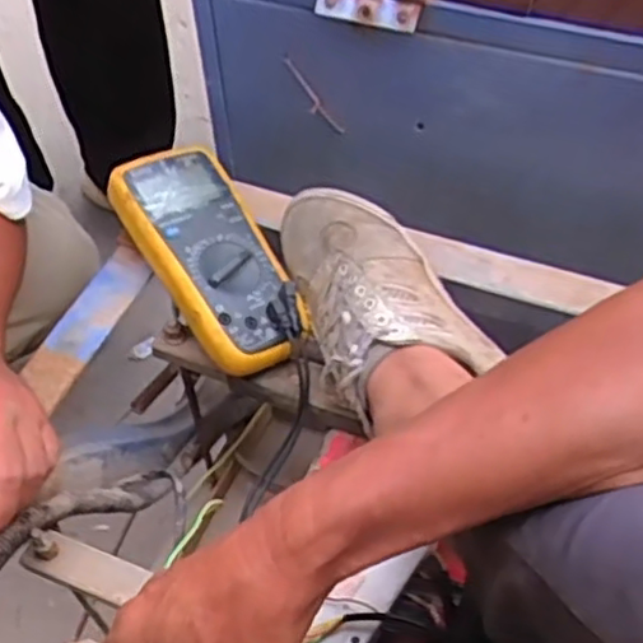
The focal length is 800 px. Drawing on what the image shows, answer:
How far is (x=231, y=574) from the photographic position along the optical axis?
12.56 inches

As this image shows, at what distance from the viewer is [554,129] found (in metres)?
0.596

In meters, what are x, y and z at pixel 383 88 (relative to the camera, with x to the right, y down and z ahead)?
(0.044, -0.161, 0.625)

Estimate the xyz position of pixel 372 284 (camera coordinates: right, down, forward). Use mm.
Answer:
(33, -20, 536)

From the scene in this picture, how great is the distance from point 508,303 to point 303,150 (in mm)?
216

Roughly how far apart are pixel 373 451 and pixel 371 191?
1.321 ft

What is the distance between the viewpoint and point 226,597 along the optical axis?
1.036 ft

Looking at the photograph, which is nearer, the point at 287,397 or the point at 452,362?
the point at 452,362

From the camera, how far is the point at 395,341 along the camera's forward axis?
0.495 m

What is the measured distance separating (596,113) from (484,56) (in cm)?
8.4

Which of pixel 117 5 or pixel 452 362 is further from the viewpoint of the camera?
pixel 117 5

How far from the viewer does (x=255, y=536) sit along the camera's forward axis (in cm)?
32.5

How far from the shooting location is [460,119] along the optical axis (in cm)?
62.2

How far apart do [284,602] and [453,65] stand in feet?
1.357

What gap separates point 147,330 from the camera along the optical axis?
3.648 ft

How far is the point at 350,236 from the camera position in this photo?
575 mm

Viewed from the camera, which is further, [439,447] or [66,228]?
[66,228]

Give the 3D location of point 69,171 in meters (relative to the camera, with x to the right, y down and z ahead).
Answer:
(-0.376, -0.212, 1.249)

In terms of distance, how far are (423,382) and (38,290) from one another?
1.456 feet

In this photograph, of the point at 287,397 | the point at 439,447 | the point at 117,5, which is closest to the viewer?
the point at 439,447

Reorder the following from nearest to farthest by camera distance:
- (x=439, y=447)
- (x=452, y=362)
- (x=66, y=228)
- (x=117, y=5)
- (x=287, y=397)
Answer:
(x=439, y=447), (x=452, y=362), (x=287, y=397), (x=66, y=228), (x=117, y=5)

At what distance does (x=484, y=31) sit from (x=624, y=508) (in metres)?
0.378

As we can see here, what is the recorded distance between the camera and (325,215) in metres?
0.590
